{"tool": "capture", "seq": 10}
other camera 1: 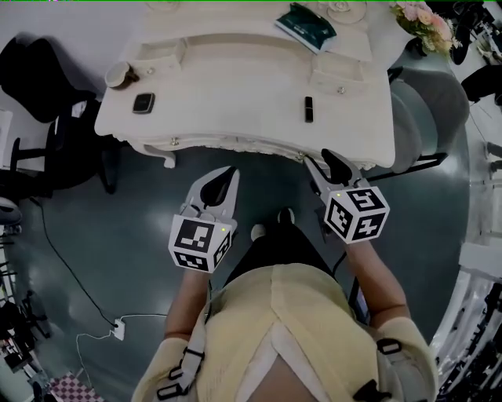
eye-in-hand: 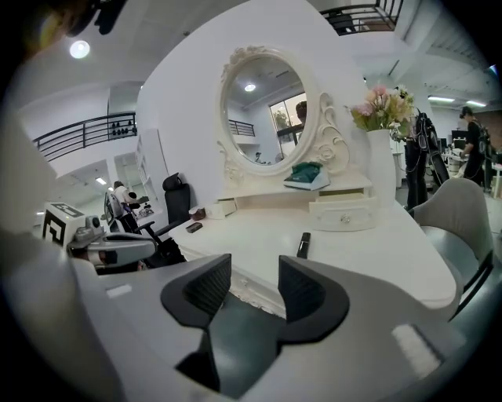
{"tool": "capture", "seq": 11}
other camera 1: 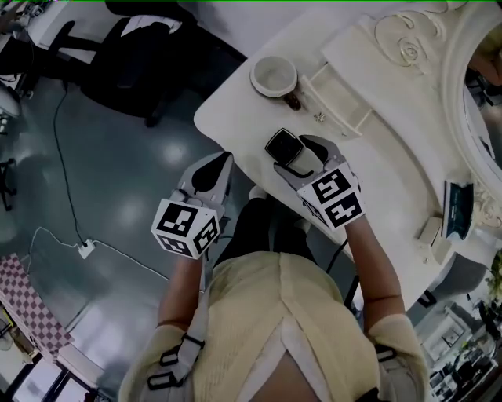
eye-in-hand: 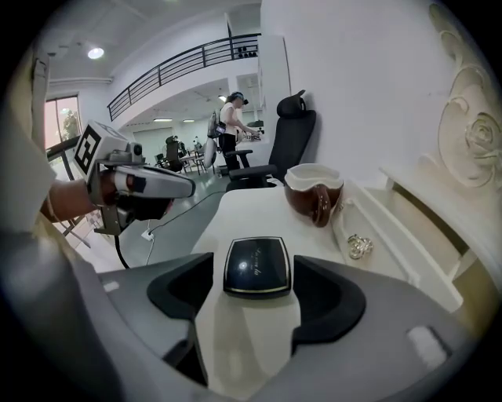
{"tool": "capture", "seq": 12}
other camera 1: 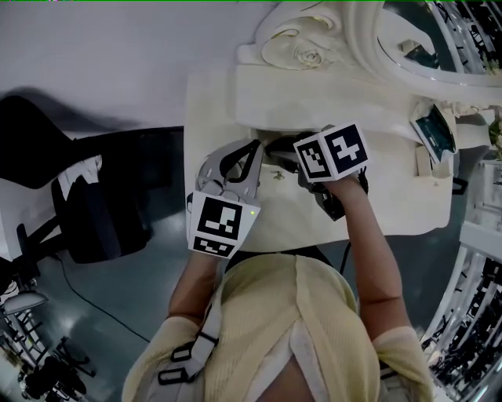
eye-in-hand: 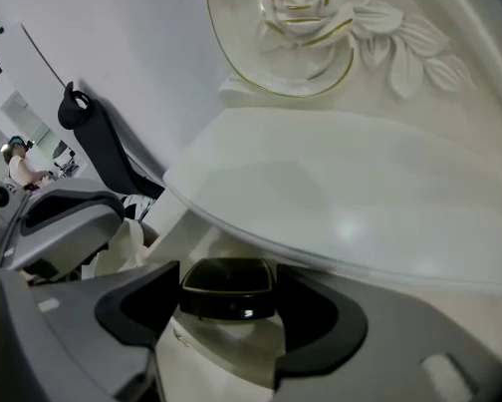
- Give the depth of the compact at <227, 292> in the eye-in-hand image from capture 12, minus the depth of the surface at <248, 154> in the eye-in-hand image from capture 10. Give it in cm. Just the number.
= -54.6
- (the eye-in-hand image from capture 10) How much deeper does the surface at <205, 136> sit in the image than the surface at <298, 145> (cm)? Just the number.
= 34.3
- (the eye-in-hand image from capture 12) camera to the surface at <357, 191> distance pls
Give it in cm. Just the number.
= 8.5
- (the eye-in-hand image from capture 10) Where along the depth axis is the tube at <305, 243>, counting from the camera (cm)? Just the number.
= 23.2
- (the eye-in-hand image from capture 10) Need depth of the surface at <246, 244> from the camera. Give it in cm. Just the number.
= 32.6
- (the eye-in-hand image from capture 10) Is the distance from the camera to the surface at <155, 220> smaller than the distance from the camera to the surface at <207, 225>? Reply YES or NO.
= NO.
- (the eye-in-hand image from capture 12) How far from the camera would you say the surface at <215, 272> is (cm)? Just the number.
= 10.4
